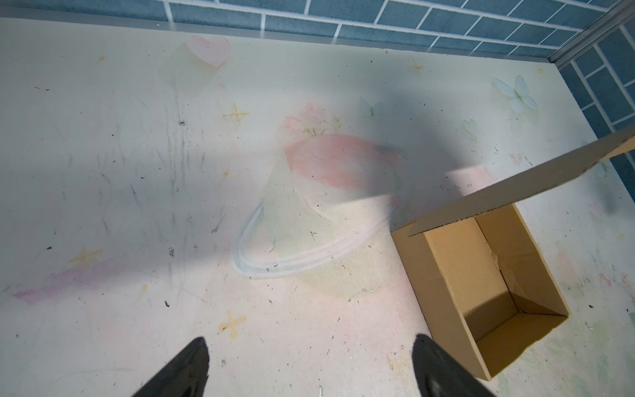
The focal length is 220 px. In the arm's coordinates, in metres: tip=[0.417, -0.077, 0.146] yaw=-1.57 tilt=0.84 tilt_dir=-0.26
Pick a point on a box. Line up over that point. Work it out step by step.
Box: pixel (492, 305)
Spot straight below the gripper: (267, 320)
Offset right in the image ≈ 0.300 m
Offset up in the image ≈ 0.010 m
Image right, in the arm's axes = (cos(yaw), sin(yaw)) = (cos(-1.57), sin(-1.57)) = (0.001, -1.000)
Image up, in the arm's axes = (-sin(yaw), cos(yaw)) = (1.000, 0.001)
Move = offset right × image right + offset up × image up = 0.300 × (0.001, -1.000) + 0.010 × (1.000, 0.001) = (0.010, -0.300) m
New position = tip + move = (0.417, -0.077) + (0.010, -0.300) = (0.427, -0.377) m
Length of the move = √(0.010² + (-0.300)²) = 0.300 m
Lined up before moving (within 0.02 m)? 0.300 ≥ 0.02, so no
